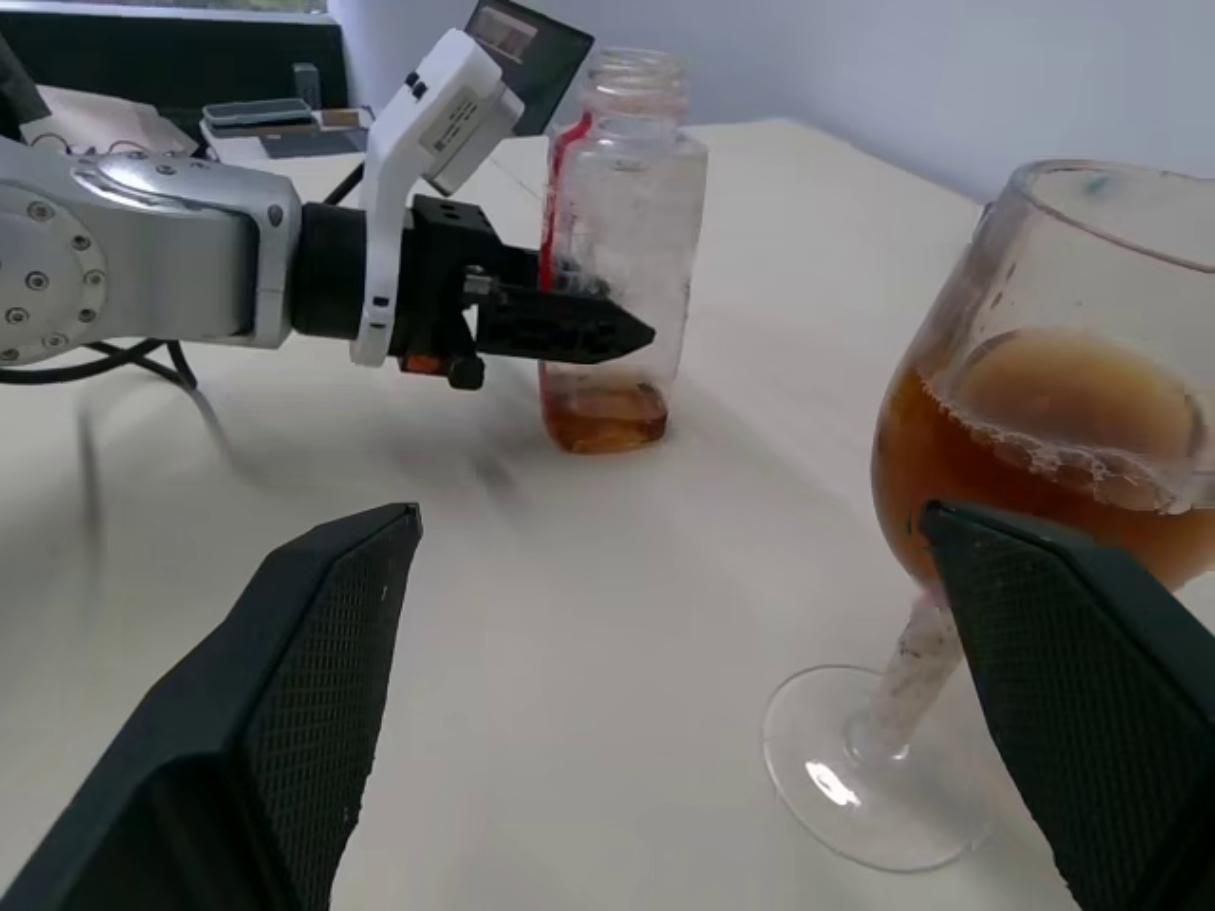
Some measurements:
Query: If each object's y is its pixel distance from the top edge of the image, which is nearer zero, the bottle located at column 627, row 171 or the drink?
Result: the bottle
Query: With a gradient filter shading the upper part of the frame, which of the drink or the bottle located at column 627, row 171 receives heavier shading?
Result: the bottle
